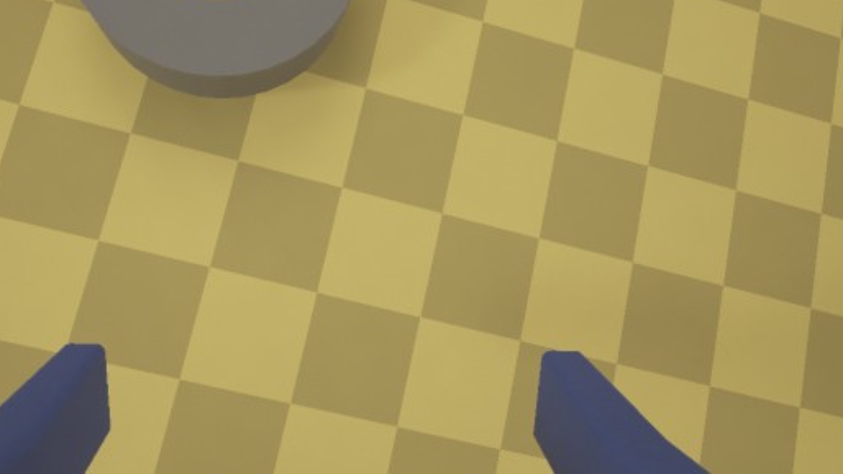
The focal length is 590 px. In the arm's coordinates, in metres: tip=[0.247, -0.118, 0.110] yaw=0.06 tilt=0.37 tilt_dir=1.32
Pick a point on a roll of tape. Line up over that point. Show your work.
Roll of tape: at (205, 30)
Spot straight below the gripper: (296, 338)
Gap right in the picture ~ -0.023 m
Gap up in the picture ~ 0.068 m
Picture right, in the arm's axes = (cos(yaw), sin(yaw)) = (cos(0.06), sin(0.06)) = (0.998, 0.060)
Picture up, in the arm's axes = (-sin(yaw), cos(yaw)) = (-0.060, 0.998)
Move = gap right * picture right + gap up * picture up = -0.023 * (0.998, 0.060) + 0.068 * (-0.060, 0.998) = (-0.027, 0.066) m
New position = tip + move = (0.247, -0.118) + (-0.027, 0.066) = (0.220, -0.052) m
Length of the move = sqrt((-0.027)**2 + 0.066**2) = 0.071 m
Lined up to begin with (within 0.02 m)? 0.071 >= 0.02, so no
